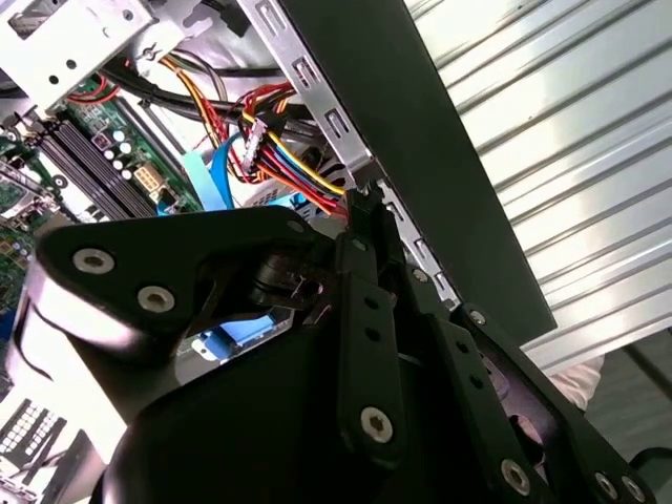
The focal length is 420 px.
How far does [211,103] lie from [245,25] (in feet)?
0.241

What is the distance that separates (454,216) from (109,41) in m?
0.155

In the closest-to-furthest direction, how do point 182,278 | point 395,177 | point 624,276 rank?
1. point 182,278
2. point 395,177
3. point 624,276

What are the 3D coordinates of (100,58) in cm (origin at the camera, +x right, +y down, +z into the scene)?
(-9.0, -7.4, 15.8)

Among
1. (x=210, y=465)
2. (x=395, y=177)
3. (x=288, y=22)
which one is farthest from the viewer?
(x=395, y=177)

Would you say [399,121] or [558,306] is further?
[558,306]

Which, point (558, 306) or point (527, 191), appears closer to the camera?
point (527, 191)

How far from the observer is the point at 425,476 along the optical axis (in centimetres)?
6.8

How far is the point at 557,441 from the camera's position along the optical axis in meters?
0.091

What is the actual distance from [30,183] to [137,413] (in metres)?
0.348

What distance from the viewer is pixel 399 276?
0.124 meters

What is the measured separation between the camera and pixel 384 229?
0.144m

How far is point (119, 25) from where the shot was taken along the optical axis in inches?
6.00

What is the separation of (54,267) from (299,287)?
0.197 feet

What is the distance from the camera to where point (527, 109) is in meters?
0.335

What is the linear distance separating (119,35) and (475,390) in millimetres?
169

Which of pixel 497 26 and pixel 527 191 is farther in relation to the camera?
pixel 527 191

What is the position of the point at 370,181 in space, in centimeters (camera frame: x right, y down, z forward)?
(1.5, -2.9, 17.8)

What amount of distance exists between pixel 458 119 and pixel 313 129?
0.121m

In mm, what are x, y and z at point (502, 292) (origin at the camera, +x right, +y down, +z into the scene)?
(83, 21, 206)

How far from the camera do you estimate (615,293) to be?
0.424 m

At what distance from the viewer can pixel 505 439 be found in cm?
7.3

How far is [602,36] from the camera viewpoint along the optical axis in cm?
30.8
